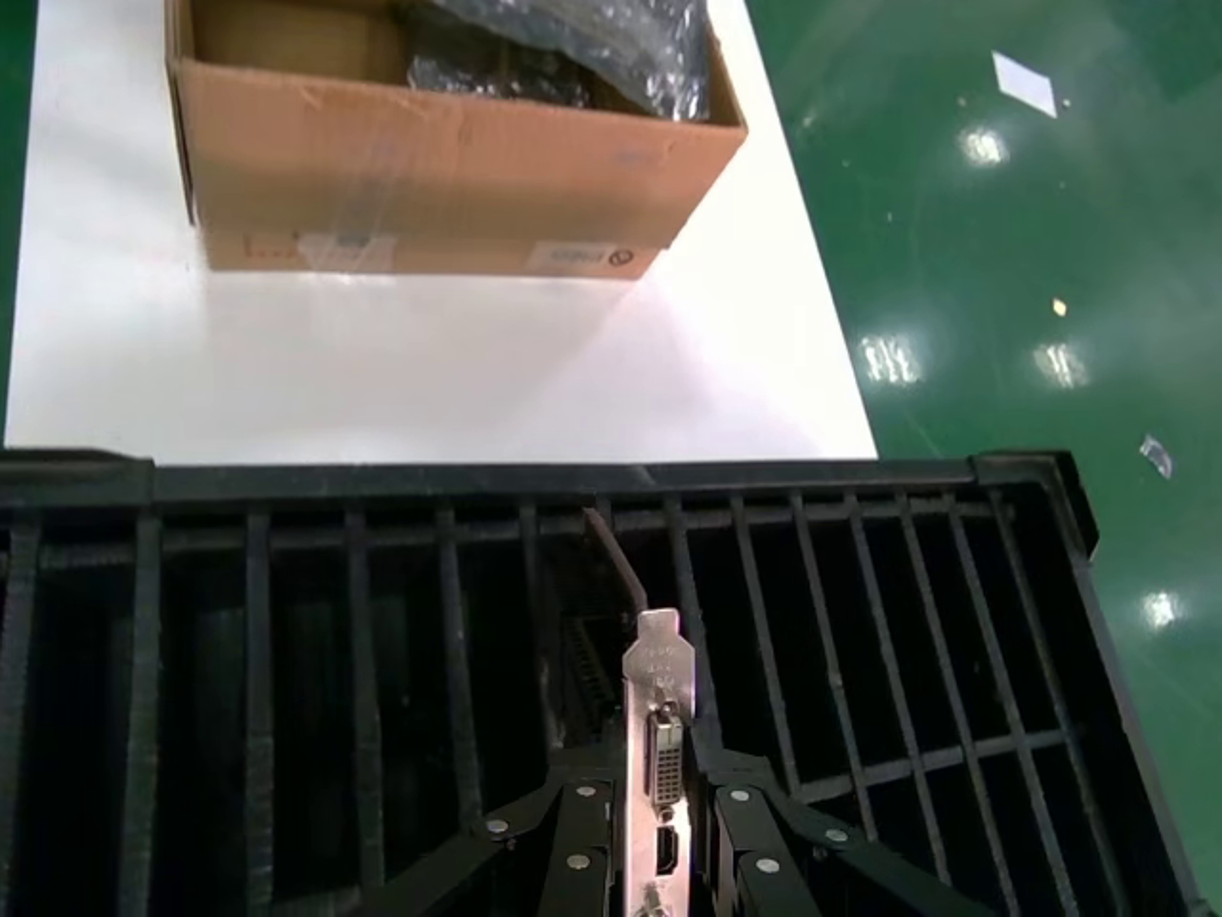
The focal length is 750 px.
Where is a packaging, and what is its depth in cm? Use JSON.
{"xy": [312, 151], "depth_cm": 38.6}
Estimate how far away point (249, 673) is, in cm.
29.0
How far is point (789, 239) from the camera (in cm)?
67.2
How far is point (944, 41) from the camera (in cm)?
230.8
